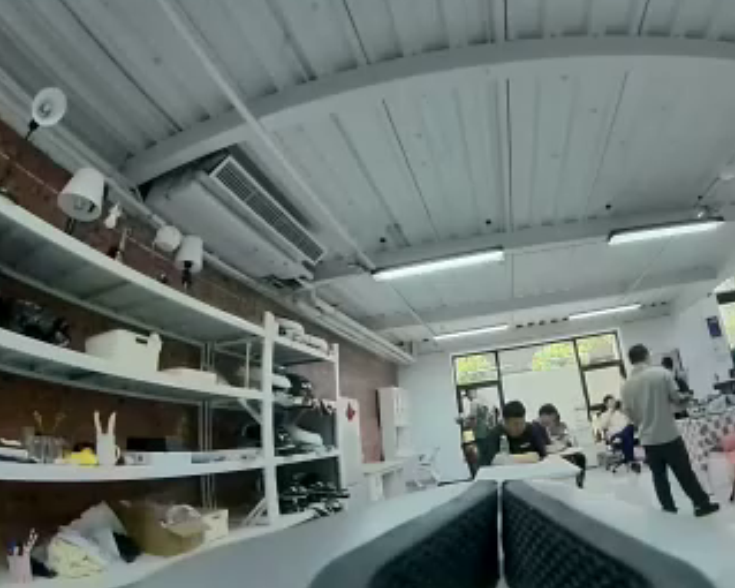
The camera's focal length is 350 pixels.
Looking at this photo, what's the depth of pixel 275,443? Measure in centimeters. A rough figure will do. 235 centimeters
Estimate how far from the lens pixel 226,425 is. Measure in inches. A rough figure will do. 100 inches
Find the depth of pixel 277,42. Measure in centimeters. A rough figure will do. 157 centimeters
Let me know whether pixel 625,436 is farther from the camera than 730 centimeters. no
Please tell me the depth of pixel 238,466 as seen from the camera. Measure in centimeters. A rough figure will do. 187 centimeters
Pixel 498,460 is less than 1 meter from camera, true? no
